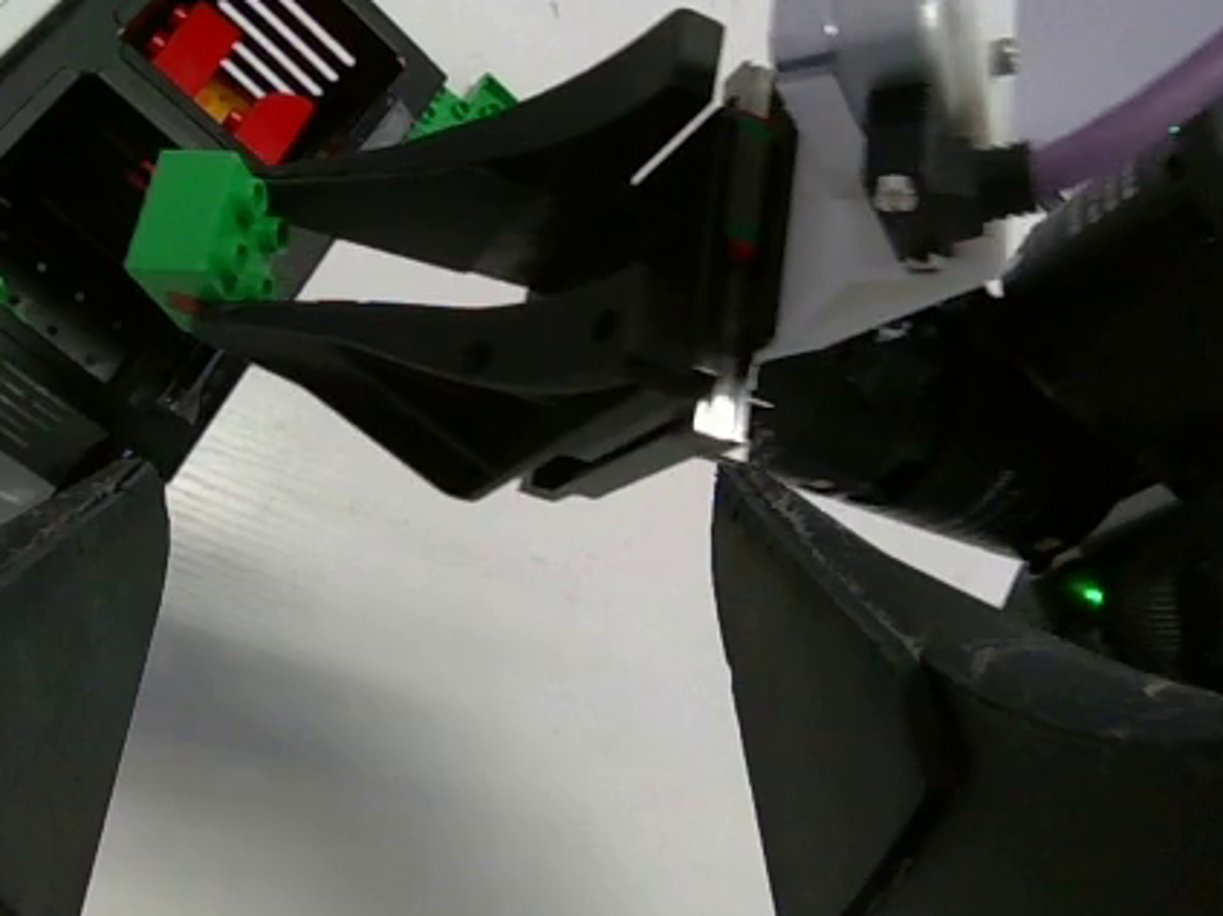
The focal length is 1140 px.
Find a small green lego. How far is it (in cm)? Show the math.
Location: (203, 241)
Edge pixels: (184, 328), (237, 153)
Span in pixels = sqrt((237 - 184)^2 + (328 - 153)^2) = 183 px
Actual span ≈ 4.3 cm
Depth = focal length * actual span / span in pixels = 1140 * 4.3 / 183 = 26.8 cm
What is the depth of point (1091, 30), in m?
0.83
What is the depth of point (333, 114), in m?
0.44
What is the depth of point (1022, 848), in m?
0.06
